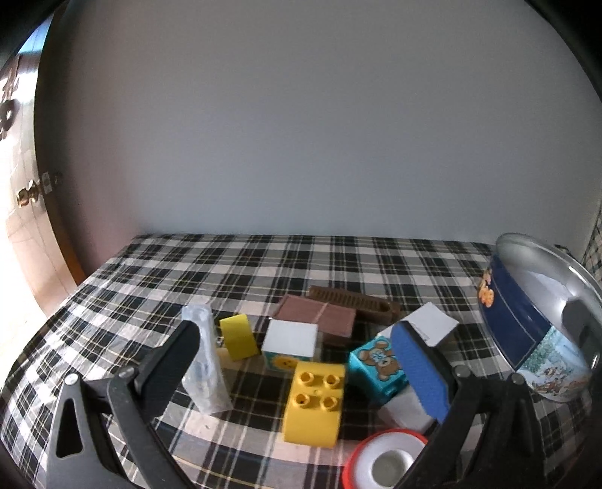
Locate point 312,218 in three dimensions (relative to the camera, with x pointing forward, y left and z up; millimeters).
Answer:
(384, -30, 66)

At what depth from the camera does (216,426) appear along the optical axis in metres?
0.13

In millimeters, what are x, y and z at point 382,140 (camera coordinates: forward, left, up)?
(302, -134, 179)

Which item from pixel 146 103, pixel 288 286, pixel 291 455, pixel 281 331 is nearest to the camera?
pixel 291 455

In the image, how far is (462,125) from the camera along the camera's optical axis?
0.26 m

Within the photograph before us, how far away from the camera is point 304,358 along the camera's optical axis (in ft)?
0.51

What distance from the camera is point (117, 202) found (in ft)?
1.38

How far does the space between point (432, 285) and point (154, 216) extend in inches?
20.59

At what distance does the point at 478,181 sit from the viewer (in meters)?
0.29

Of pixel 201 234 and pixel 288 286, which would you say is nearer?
pixel 288 286

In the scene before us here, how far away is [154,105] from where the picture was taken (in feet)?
1.00

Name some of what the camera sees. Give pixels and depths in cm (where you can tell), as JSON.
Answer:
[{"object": "brown flat box", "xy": [316, 316], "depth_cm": 20.6}, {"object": "brown comb", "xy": [354, 303], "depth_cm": 22.7}, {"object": "small yellow block", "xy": [237, 336], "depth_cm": 17.9}, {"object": "wooden door", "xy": [19, 189]}, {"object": "red-rimmed tape roll", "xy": [385, 460]}, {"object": "teal bear block", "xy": [377, 365], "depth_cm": 14.1}]

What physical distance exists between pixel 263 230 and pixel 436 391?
0.38 meters

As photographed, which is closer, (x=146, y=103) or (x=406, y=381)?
(x=406, y=381)

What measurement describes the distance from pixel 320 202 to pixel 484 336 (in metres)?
0.31

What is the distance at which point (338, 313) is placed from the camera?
21.0 cm

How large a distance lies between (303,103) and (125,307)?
385 mm

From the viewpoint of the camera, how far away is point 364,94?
26.9 cm
